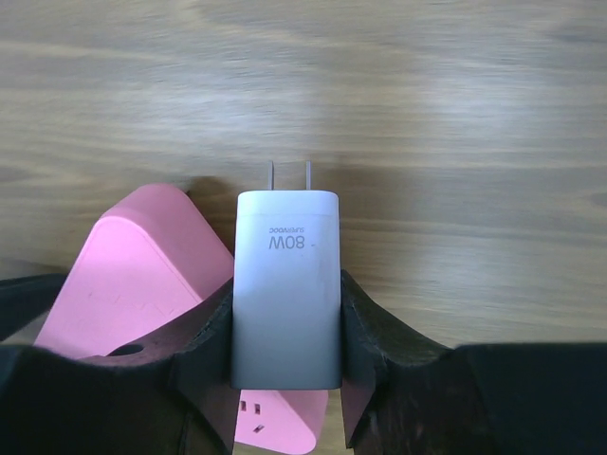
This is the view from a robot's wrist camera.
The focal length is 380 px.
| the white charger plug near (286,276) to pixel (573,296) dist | 12.8 cm |
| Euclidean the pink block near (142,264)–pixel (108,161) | 7.3 cm |
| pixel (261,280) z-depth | 10.4 cm |
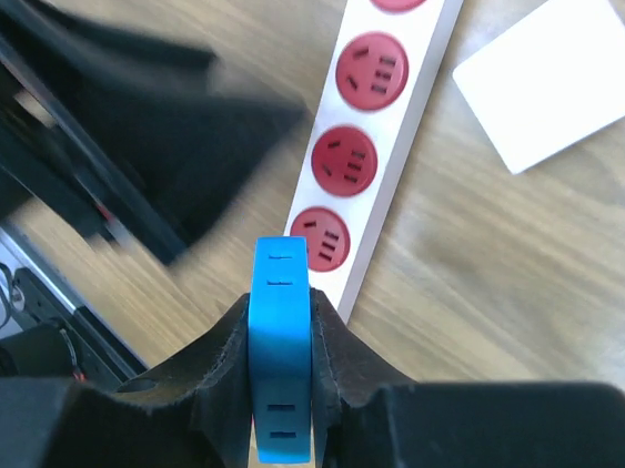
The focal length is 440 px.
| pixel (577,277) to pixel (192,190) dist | 17.9 cm |
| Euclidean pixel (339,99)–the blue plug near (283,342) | 14.5 cm |
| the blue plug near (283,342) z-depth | 11.2 cm |
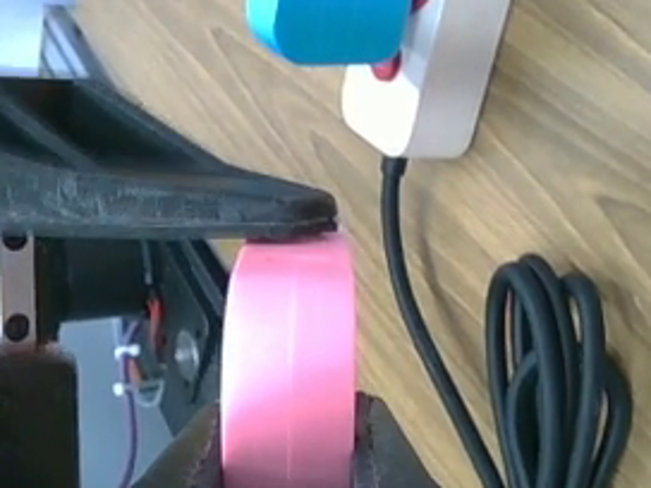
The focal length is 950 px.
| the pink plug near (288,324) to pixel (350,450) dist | 1.8 cm |
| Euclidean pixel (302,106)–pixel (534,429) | 20.2 cm |
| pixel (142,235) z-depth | 14.5 cm |
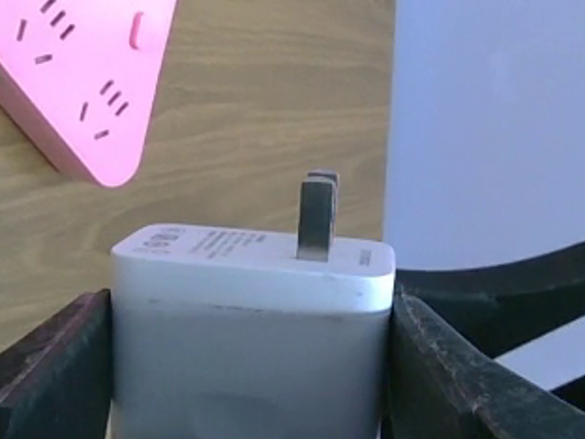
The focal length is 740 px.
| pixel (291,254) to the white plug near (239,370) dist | 2.3 cm |
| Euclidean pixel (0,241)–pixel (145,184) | 9.1 cm |
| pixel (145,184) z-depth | 37.3 cm |
